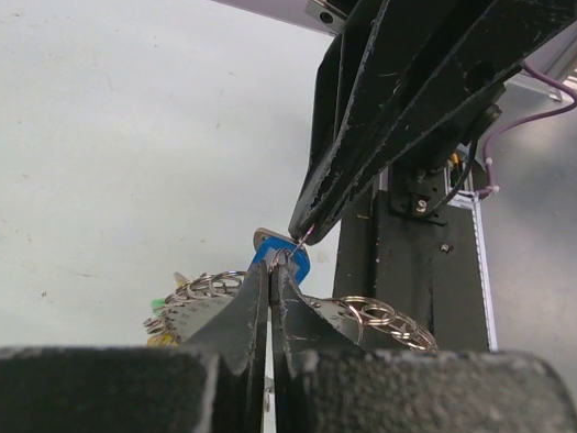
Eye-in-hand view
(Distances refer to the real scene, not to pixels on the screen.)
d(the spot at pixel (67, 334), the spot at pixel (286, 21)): 568 mm
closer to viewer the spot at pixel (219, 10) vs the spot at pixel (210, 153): the spot at pixel (210, 153)
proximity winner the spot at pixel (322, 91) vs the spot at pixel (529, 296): the spot at pixel (322, 91)
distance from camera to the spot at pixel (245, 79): 579 mm
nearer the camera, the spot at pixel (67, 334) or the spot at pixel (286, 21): the spot at pixel (67, 334)
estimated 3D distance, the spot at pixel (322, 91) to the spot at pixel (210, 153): 319 mm
